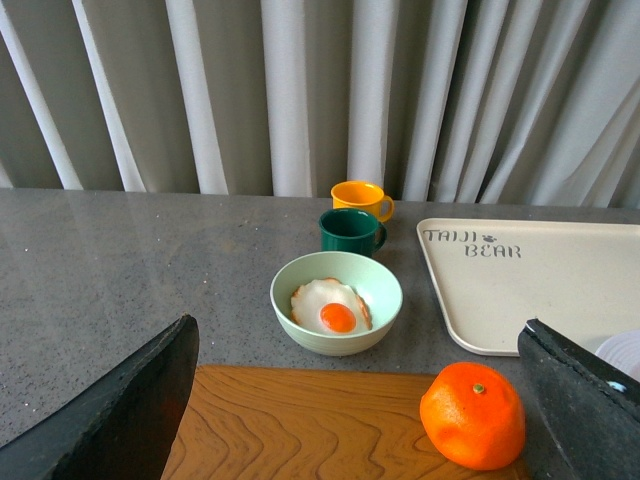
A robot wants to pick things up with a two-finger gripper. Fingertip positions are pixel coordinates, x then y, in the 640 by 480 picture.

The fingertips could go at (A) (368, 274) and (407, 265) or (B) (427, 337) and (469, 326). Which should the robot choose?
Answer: B

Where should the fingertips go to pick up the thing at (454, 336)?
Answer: [[427, 315], [452, 309]]

